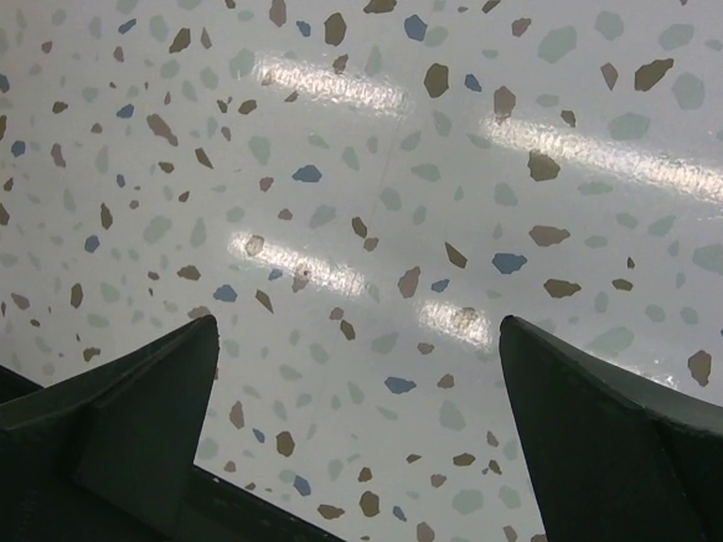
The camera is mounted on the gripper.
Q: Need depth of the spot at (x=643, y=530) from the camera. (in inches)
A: 2.9 inches
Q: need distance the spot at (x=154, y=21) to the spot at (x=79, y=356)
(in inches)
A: 10.3 inches
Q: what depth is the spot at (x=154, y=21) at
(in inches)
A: 13.0 inches
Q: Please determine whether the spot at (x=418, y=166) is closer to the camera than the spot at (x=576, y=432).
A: No
